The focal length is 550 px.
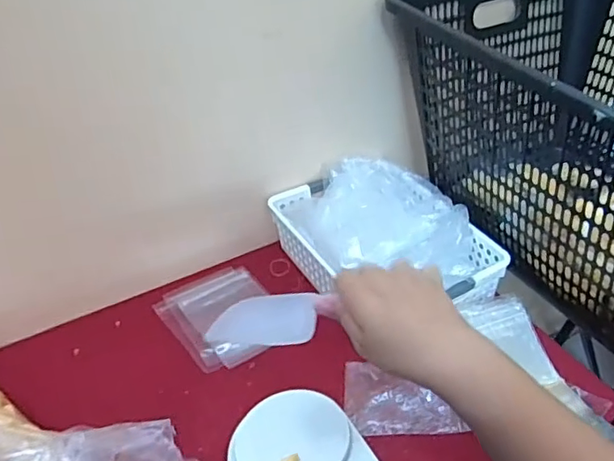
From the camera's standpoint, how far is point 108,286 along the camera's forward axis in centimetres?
85.3

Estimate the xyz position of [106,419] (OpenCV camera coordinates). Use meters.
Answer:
(-0.215, 0.211, 0.655)

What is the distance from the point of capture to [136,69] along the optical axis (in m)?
0.902

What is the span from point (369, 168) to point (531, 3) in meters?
0.390

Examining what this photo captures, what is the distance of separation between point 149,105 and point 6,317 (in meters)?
0.352

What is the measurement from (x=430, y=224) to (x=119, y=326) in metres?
0.427

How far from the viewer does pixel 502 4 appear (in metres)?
0.871

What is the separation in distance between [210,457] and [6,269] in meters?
0.395

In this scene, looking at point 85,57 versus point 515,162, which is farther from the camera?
point 85,57

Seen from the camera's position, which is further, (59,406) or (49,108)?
(49,108)

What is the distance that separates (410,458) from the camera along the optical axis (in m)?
0.565

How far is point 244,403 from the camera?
2.135ft

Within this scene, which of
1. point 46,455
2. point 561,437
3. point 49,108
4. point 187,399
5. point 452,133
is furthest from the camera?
point 49,108

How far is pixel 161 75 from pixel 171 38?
0.056 meters

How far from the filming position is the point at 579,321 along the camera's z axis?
0.678 meters

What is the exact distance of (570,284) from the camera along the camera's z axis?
636 mm

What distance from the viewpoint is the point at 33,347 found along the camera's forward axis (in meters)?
0.759

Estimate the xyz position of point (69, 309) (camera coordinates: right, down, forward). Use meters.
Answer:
(-0.310, 0.110, 0.821)

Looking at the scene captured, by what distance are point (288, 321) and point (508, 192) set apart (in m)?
0.379

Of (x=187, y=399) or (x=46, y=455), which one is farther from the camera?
(x=187, y=399)

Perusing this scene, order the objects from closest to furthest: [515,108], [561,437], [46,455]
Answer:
[561,437], [46,455], [515,108]

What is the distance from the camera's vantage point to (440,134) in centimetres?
76.5

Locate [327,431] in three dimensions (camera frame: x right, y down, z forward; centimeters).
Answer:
(2.4, 21.1, 57.3)
